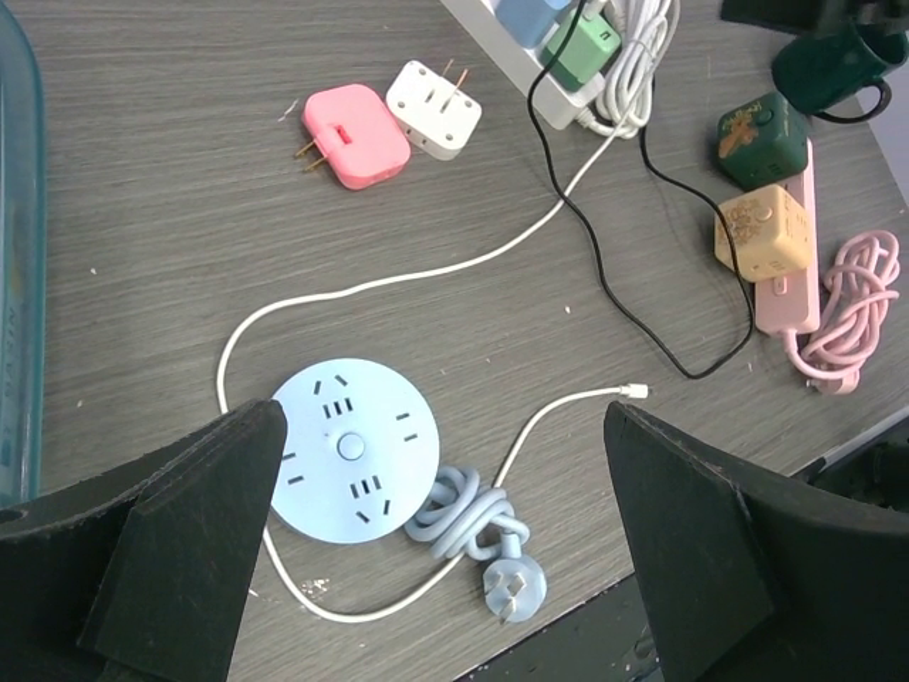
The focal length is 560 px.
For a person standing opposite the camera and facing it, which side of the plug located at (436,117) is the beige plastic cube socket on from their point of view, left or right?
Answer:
left
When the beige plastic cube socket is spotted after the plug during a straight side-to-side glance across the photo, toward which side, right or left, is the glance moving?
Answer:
right
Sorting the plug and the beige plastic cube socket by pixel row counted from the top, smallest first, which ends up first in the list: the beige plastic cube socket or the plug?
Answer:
the plug
